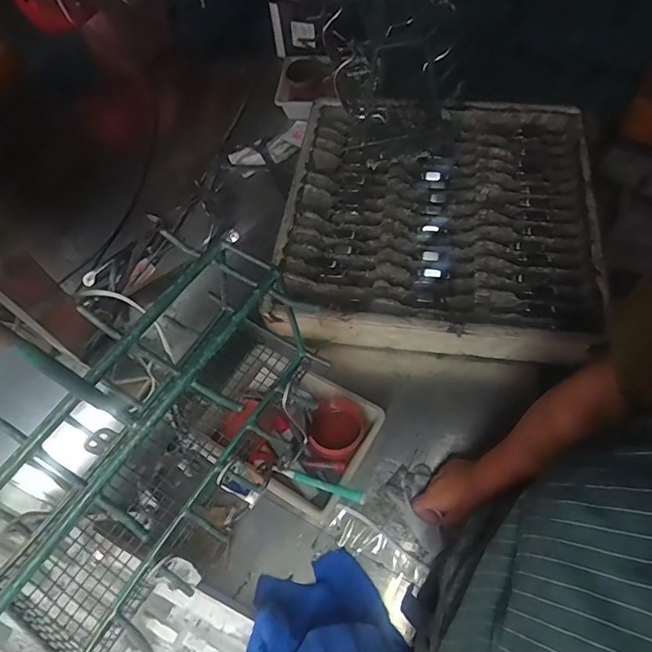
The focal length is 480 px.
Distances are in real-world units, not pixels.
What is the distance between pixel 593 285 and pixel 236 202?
0.694 m

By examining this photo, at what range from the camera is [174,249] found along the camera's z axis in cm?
91.9

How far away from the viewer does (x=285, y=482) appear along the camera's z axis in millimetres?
684

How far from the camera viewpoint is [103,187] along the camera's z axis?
1040mm

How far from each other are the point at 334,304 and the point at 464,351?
0.741 ft

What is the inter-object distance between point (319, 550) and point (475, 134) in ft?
2.673

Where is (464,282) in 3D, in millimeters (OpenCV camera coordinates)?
(231, -72, 787)

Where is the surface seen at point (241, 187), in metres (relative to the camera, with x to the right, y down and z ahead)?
(-0.178, -0.291, 1.012)

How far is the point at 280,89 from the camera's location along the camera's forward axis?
1.062 meters

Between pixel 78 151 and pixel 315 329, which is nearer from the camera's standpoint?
pixel 315 329

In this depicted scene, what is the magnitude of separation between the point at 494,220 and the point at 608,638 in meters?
0.698

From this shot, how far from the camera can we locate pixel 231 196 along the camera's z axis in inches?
39.82

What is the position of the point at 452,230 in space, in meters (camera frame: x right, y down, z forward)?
(0.227, -0.172, 0.850)

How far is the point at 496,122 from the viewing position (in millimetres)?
949

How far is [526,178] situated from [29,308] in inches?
34.72

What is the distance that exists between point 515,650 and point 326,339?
1.843 ft

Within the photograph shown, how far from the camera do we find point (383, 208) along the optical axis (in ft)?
2.860

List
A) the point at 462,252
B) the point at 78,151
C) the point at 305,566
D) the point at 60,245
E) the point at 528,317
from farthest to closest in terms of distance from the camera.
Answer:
the point at 78,151, the point at 60,245, the point at 462,252, the point at 528,317, the point at 305,566

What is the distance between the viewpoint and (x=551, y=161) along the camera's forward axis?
35.48 inches

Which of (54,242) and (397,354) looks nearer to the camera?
(397,354)

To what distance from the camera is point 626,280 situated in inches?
46.05

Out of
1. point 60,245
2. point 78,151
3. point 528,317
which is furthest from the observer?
point 78,151

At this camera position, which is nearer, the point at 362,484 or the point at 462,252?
the point at 362,484
